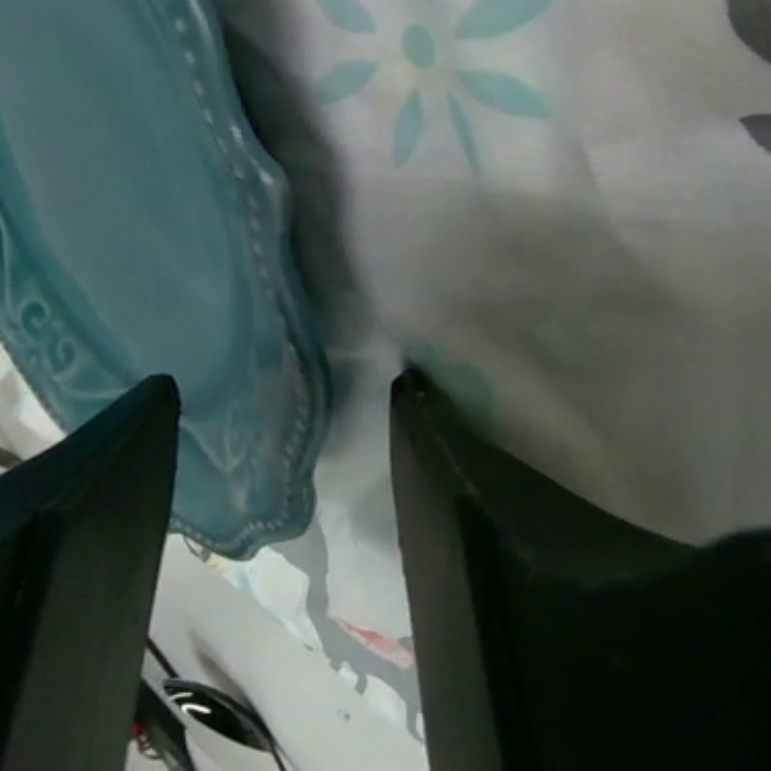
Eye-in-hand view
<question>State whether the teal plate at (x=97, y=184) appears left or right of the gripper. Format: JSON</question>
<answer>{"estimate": "left"}</answer>
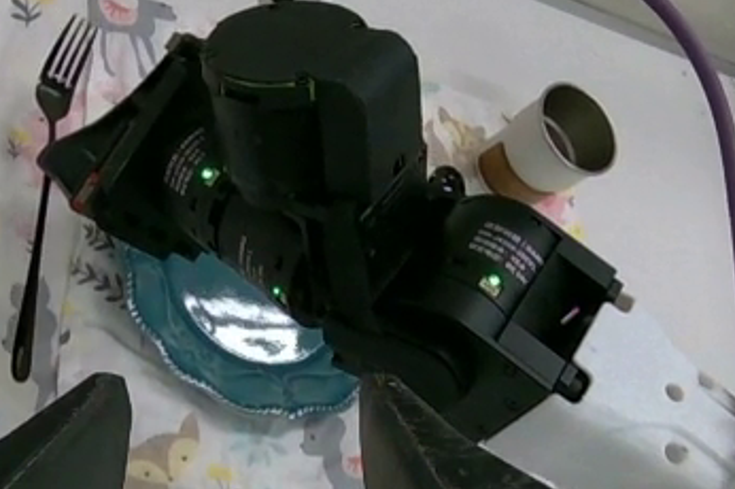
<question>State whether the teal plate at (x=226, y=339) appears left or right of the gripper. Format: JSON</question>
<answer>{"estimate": "left"}</answer>
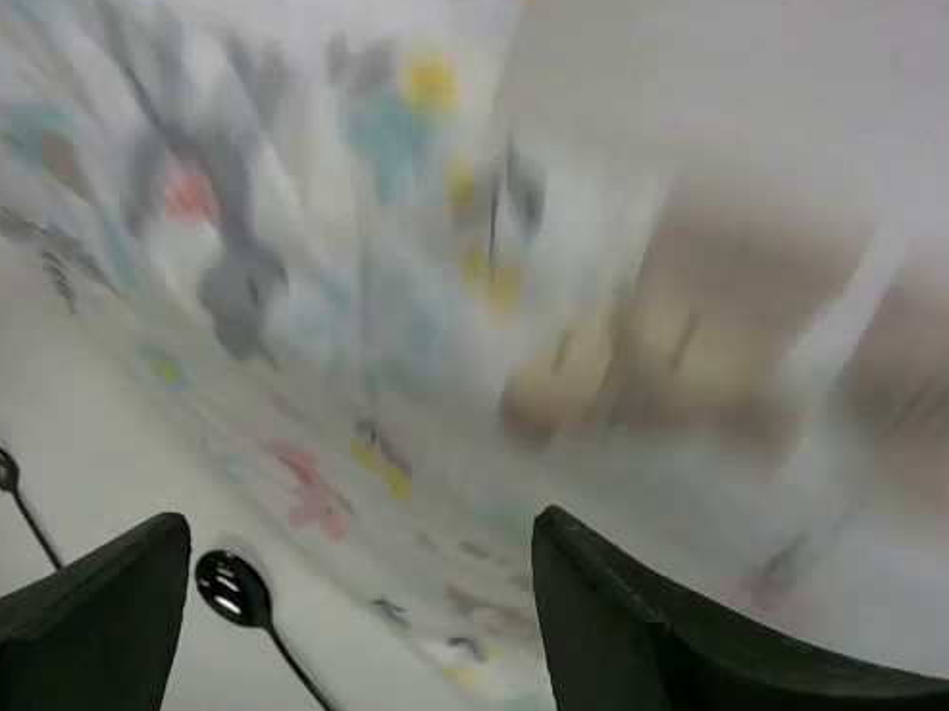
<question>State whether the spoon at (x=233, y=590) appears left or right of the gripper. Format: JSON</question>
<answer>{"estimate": "left"}</answer>
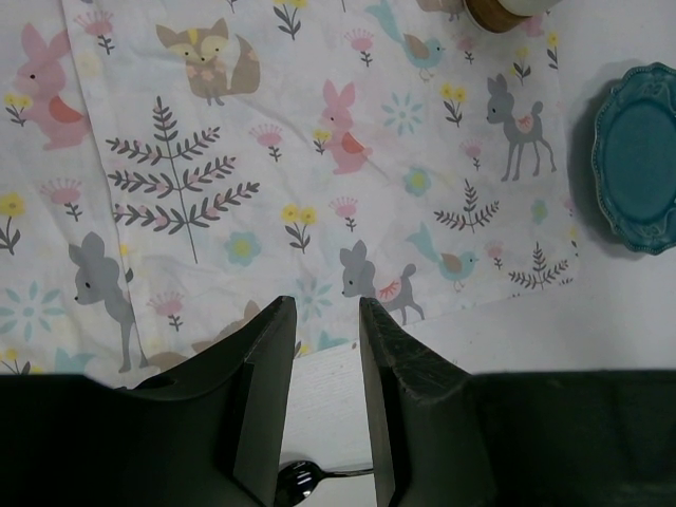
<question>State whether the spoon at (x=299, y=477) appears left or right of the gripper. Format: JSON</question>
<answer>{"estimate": "left"}</answer>
